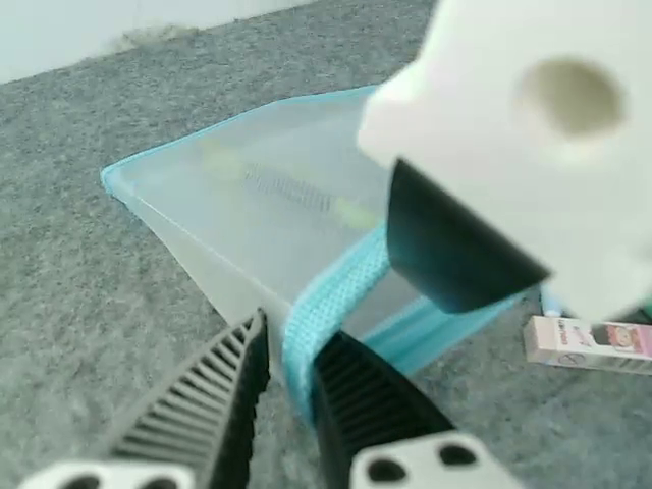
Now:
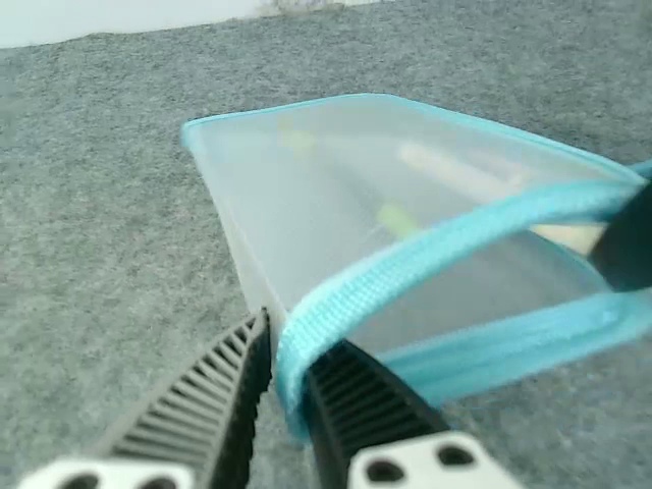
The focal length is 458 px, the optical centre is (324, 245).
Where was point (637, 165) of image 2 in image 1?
hidden
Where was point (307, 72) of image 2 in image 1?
[167, 102]
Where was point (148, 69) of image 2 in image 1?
[0, 124]
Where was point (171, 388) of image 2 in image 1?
on the gripper
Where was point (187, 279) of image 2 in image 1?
[58, 336]
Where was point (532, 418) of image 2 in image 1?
hidden
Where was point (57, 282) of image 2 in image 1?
out of view
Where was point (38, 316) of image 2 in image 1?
out of view
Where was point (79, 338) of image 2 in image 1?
out of view
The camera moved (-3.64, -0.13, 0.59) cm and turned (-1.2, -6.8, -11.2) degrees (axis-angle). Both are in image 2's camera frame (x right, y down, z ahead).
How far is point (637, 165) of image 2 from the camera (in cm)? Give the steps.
In image 1: hidden, so can't triangulate
Depth by eye ≈ 25.1 cm
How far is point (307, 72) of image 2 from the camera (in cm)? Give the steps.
In image 1: (167, 102)
Lens distortion: small
Without the rotation = (167, 102) rotated by (1.2, 6.8, 11.2) degrees = (255, 74)
Parallax in x = 255 - 307 = -52 px
Pixels from centre = 255 - 324 = -69 px
Depth = (focal length * move right - pixels from centre * move ahead) / parallax = (458 * (-3.64) - (-69) * 0.59) / (-52) = (-1667.12 - (-40.71)) / (-52) = -1626.41 / (-52) = 31.3 cm
